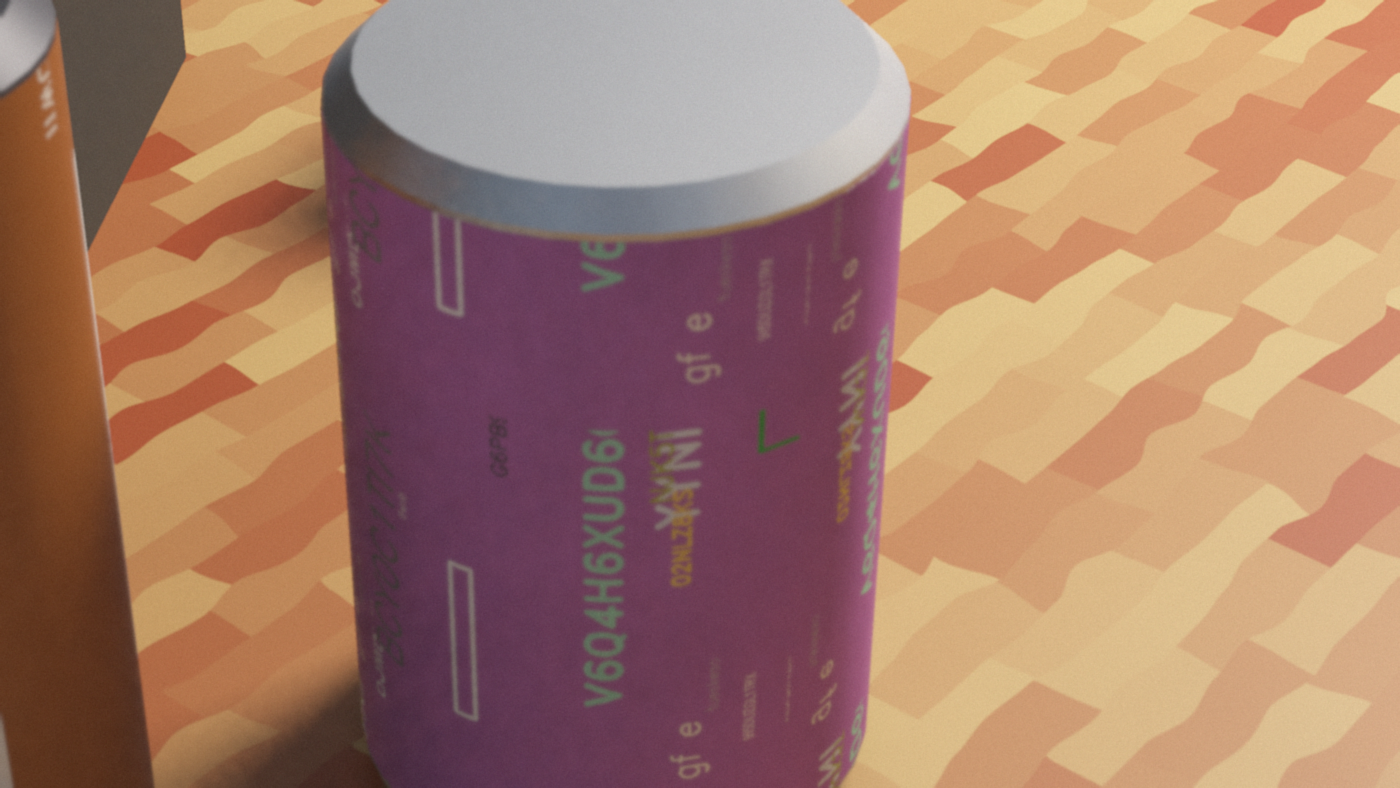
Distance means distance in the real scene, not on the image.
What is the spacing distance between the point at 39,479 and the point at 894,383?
19.8cm

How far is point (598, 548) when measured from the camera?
1.101 feet

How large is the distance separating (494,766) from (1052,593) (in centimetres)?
10.8

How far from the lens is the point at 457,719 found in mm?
359

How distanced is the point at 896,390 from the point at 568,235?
172mm

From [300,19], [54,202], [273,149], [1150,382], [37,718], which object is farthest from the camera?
[300,19]

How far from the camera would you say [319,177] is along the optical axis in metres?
0.532

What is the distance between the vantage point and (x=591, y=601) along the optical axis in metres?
0.340

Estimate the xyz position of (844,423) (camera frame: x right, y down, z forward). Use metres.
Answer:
(0.018, 0.004, 0.343)

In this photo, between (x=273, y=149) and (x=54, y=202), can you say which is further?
(x=273, y=149)

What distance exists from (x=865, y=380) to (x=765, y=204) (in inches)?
1.49

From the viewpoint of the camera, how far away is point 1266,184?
537mm

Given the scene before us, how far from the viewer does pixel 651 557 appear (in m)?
0.337

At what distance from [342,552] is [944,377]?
0.113m

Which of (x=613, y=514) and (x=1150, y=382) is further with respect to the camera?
(x=1150, y=382)

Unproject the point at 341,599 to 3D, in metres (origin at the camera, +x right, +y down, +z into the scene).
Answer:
(-0.056, 0.032, 0.423)

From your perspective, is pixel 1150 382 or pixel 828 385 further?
pixel 1150 382

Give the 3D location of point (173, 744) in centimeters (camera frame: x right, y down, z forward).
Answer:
(-7.7, 5.1, 39.4)

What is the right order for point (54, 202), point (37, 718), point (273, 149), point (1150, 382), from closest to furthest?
point (54, 202) → point (37, 718) → point (1150, 382) → point (273, 149)

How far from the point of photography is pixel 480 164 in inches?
12.40

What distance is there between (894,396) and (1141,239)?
0.074 m

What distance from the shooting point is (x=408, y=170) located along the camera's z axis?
318 millimetres

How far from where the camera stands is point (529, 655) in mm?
347
